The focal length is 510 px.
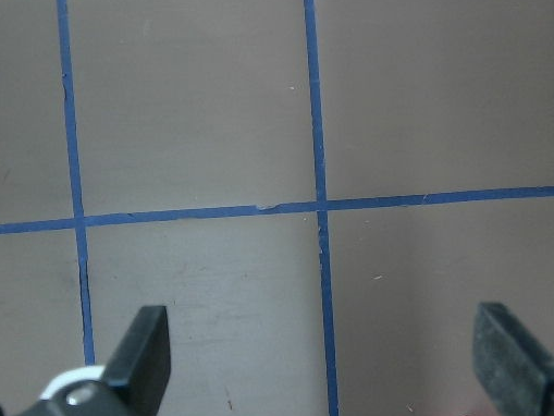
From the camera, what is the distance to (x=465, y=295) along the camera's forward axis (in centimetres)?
49.2

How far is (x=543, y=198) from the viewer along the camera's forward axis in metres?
0.482

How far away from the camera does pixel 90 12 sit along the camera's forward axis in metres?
0.484

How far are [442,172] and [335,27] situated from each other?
0.171 m

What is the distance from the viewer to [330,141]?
48.6 centimetres

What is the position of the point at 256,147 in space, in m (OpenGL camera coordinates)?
(-0.020, 0.058, -0.489)

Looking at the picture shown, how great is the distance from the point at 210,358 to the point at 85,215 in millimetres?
187

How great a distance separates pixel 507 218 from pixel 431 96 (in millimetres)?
138

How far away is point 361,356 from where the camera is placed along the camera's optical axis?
50.1 centimetres

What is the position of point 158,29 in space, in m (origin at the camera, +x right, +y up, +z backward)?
(-0.113, 0.170, -0.483)

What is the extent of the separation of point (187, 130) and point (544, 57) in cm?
34.6

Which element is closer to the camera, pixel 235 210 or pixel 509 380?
pixel 509 380

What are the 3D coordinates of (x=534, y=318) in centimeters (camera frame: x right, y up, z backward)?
(24.9, -10.7, -49.1)

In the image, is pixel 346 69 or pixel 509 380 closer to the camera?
pixel 509 380

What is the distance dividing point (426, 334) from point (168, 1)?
40.6 centimetres

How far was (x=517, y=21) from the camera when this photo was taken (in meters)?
0.470

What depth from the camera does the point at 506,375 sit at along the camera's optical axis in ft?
0.403

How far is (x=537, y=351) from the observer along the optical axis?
0.116 meters

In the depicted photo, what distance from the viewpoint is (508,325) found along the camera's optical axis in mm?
127

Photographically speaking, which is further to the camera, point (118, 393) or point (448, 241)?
point (448, 241)
